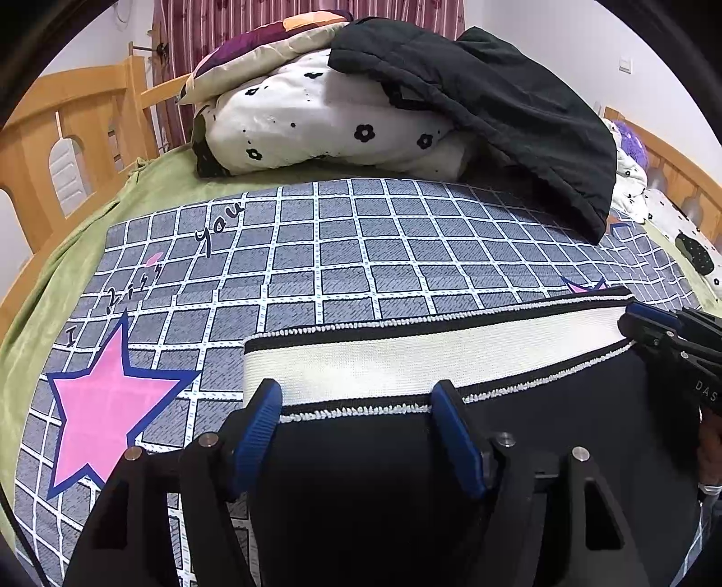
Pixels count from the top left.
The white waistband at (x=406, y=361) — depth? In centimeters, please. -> 11.8 centimeters
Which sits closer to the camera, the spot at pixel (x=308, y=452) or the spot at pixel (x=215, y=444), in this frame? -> The spot at pixel (x=215, y=444)
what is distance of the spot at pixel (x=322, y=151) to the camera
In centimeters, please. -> 34.2 centimeters
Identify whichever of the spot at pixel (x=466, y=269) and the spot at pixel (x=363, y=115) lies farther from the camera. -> The spot at pixel (x=363, y=115)
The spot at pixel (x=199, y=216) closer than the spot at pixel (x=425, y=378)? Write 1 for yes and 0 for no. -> 0
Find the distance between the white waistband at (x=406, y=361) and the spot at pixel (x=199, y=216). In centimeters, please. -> 28.8 centimeters
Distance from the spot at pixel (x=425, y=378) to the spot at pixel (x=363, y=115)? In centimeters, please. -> 33.9 centimeters
